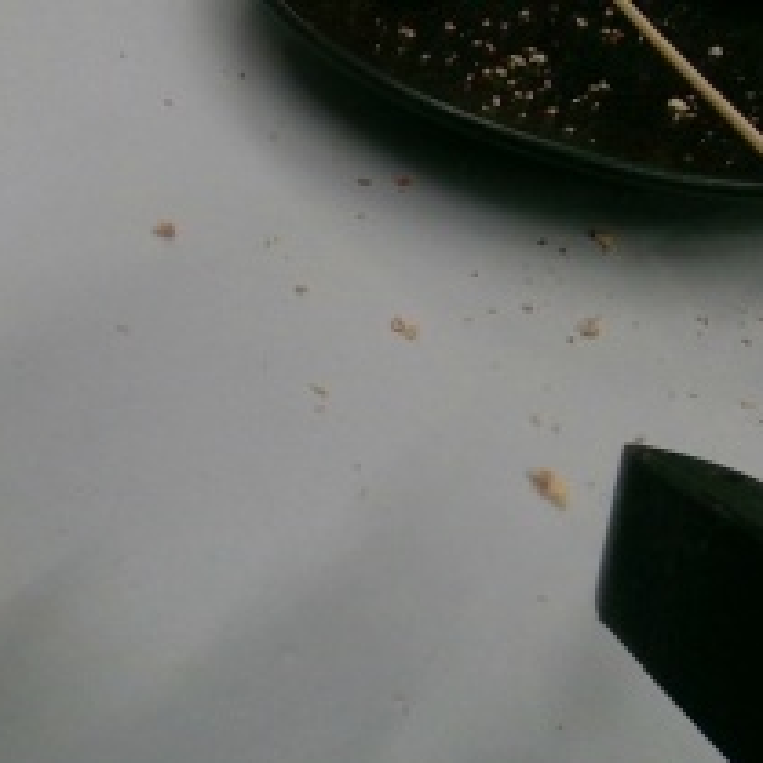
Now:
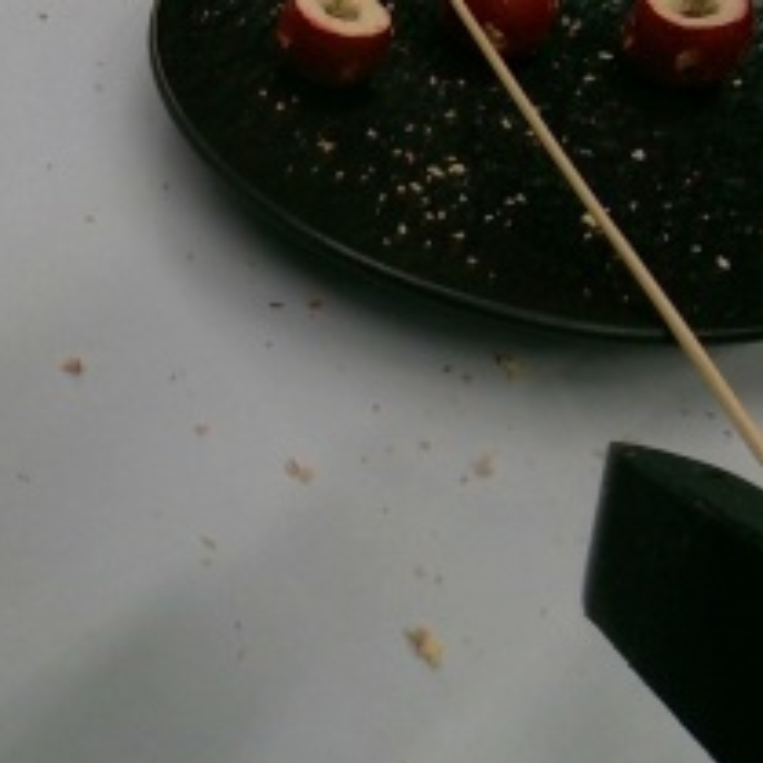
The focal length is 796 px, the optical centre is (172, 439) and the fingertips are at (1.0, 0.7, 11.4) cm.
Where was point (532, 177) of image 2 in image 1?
[613, 69]
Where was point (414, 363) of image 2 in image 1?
[508, 236]
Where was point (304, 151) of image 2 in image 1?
[388, 35]
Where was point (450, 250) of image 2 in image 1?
[546, 121]
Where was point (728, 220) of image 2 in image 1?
out of view
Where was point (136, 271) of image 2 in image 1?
[220, 150]
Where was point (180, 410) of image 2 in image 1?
[278, 272]
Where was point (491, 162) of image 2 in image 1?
[570, 54]
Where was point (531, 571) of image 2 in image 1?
[647, 422]
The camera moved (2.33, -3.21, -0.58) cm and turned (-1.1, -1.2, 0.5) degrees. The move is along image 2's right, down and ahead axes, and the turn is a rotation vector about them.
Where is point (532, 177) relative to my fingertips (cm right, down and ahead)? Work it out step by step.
Match in image 1: (613, 69)
Lens distortion: small
Without the rotation = (613, 69) rotated by (1.1, 1.2, -0.5) degrees = (636, 42)
Disparity in y = 42 - 177 = -135 px
Pixels from centre = 42 - 439 = -397 px
Depth = (focal length * move down - pixels from centre * move ahead) / disparity = (796 * (-3.21) - (-397) * (-0.58)) / (-135) = (-2555.16 - 230.26) / (-135) = -2785.42 / (-135) = 20.6 cm
Right of the camera = (x - centre x) * depth / focal length = (532 - 172) * 20.6 / 796 = 9.3 cm
Down from the camera = (y - centre y) * depth / focal length = (177 - 439) * 20.6 / 796 = -6.8 cm
From the fingertips = (right, down, depth) - fingertips = (9.3, -6.8, 20.6) - (1.0, 0.7, 11.4) = (8.3, -7.5, 9.2) cm
Between the fingers? no
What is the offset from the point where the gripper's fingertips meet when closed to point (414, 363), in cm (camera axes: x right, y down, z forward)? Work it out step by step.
Match in image 1: (508, 236)
Lens distortion: small
Without the rotation = (508, 236) rotated by (1.1, 1.2, -0.5) degrees = (528, 215)
Disparity in y = 215 - 363 = -148 px
Pixels from centre = 215 - 439 = -224 px
Depth = (focal length * move down - pixels from centre * move ahead) / disparity = (796 * (-3.21) - (-224) * (-0.58)) / (-148) = (-2555.16 - 129.92) / (-148) = -2685.08 / (-148) = 18.1 cm
Right of the camera = (x - centre x) * depth / focal length = (414 - 172) * 18.1 / 796 = 5.5 cm
Down from the camera = (y - centre y) * depth / focal length = (363 - 439) * 18.1 / 796 = -1.7 cm
From the fingertips = (right, down, depth) - fingertips = (5.5, -1.7, 18.1) - (1.0, 0.7, 11.4) = (4.5, -2.4, 6.7) cm
Between the fingers? no
